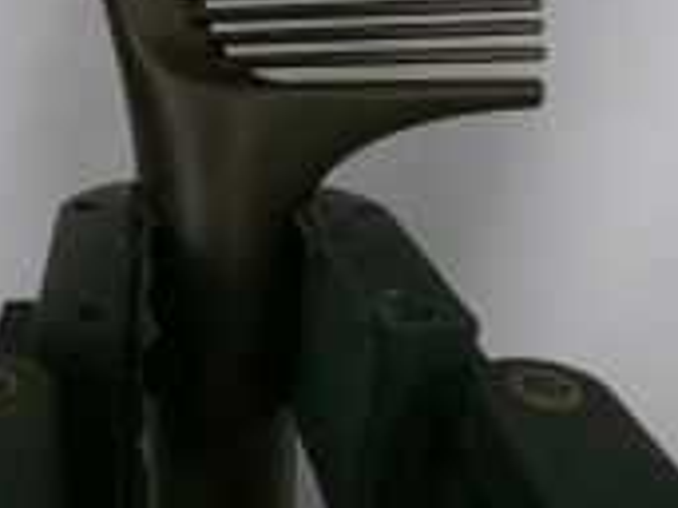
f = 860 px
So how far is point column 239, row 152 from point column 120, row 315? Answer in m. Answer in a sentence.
In the real scene, point column 239, row 152 and point column 120, row 315 are separated by 0.024 meters, point to point.
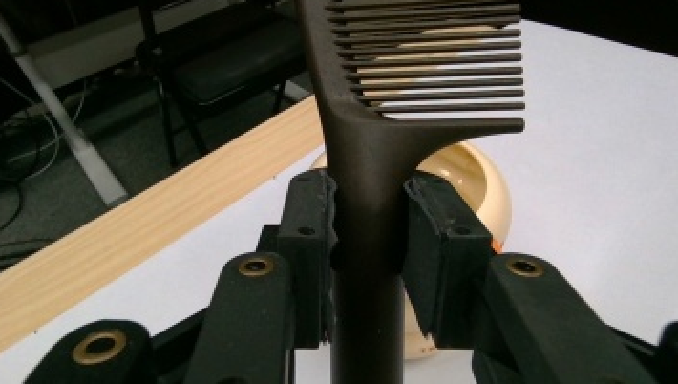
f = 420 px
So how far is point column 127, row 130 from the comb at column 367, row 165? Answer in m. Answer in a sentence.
In the real scene, point column 127, row 130 and the comb at column 367, row 165 are separated by 1.733 meters, point to point.
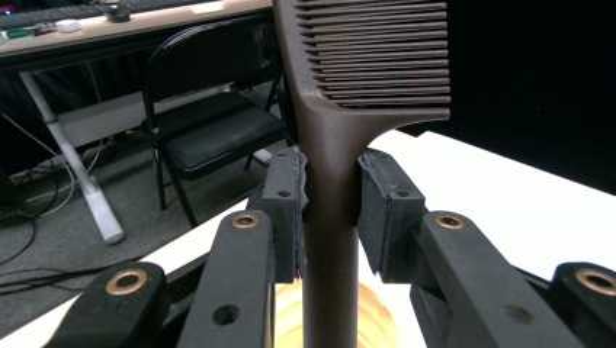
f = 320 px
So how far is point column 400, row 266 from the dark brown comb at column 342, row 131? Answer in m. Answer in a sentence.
In the real scene, point column 400, row 266 and the dark brown comb at column 342, row 131 are separated by 0.042 meters, point to point.
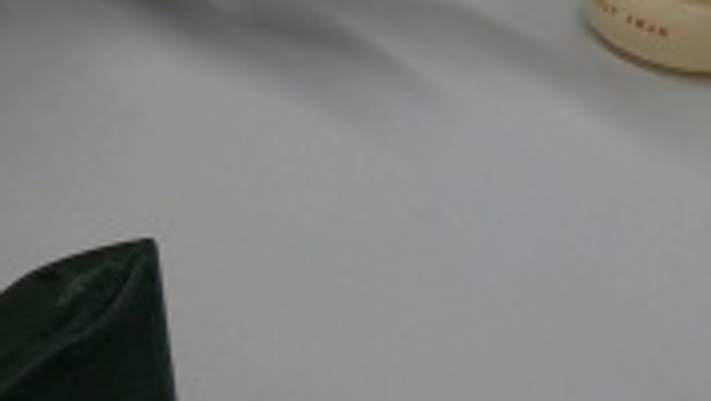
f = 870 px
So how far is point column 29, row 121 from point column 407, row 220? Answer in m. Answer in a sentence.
In the real scene, point column 29, row 121 and point column 407, row 220 are separated by 0.149 meters, point to point.
